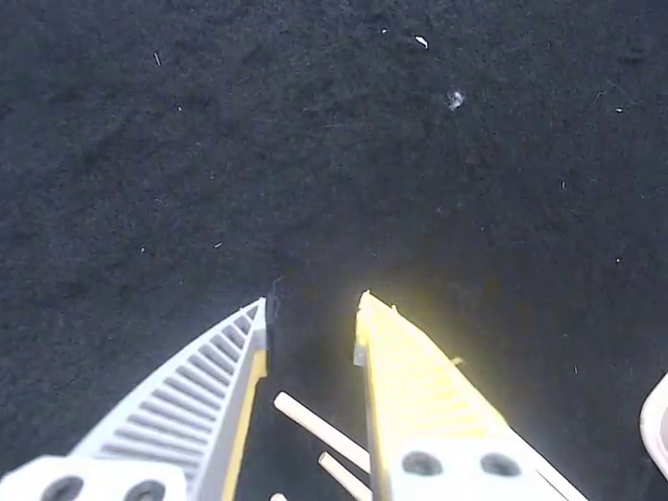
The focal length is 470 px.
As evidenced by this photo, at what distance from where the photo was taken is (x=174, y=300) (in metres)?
0.174

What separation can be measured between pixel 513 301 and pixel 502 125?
8.5 centimetres

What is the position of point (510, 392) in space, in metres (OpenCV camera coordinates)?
(0.079, 0.062, 0.201)

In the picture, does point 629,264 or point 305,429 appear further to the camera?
point 629,264

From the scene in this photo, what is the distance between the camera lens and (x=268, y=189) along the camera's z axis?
0.193 m

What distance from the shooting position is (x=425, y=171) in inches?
8.44

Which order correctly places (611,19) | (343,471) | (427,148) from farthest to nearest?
(611,19) → (427,148) → (343,471)

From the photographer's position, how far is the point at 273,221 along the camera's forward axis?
191 millimetres

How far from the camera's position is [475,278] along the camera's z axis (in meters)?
0.209

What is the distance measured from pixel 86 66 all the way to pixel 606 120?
25.0cm

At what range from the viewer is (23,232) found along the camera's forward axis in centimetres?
16.7

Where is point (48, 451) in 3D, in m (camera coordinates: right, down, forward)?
(-0.088, 0.067, 0.153)

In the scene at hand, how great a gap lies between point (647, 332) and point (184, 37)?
25.0 cm

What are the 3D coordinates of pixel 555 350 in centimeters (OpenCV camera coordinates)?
(10.3, 4.7, 21.1)

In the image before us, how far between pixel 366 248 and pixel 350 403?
6.2 cm

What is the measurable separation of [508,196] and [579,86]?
0.270ft

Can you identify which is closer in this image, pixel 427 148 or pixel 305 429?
pixel 305 429

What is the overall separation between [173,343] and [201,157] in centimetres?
7.3

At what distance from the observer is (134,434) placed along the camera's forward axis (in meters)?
0.084

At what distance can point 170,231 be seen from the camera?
179 mm

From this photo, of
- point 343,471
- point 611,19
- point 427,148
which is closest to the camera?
point 343,471

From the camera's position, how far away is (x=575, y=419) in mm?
206
